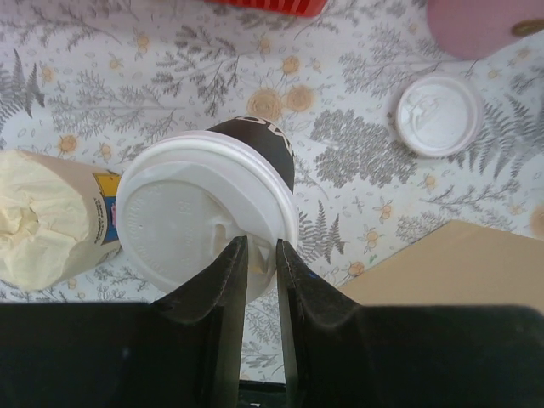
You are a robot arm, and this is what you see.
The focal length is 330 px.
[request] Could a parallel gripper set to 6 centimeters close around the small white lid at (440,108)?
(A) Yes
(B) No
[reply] B
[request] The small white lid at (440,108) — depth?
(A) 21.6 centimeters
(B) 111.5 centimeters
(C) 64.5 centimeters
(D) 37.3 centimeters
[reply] D
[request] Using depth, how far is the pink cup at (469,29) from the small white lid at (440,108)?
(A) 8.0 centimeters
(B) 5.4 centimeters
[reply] A
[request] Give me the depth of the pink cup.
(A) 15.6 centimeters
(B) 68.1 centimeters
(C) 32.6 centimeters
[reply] C
